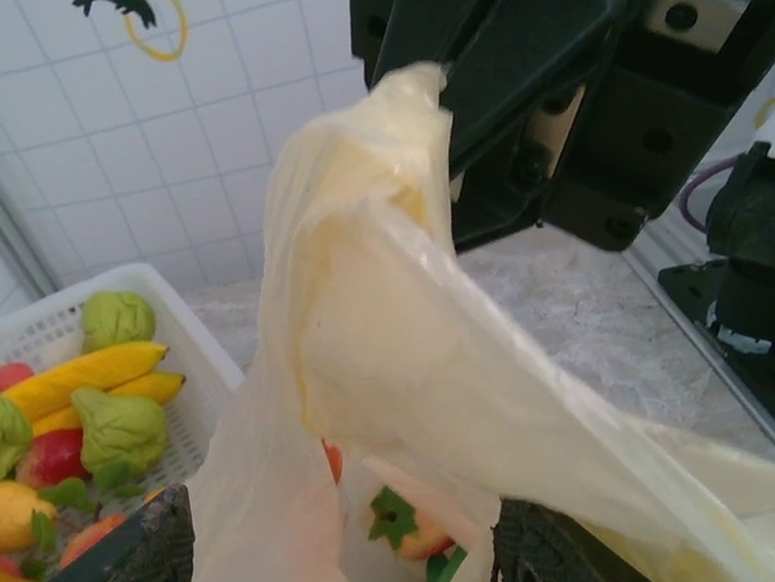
### If a marble started at the banana at pixel column 42, row 395 and rolled straight toward the right edge of the photo, would it cross the photo's centre line?
Yes

### Which way should the banana at pixel column 42, row 395 be pushed to move it toward the nearest side edge of the photo, right or left?
Left

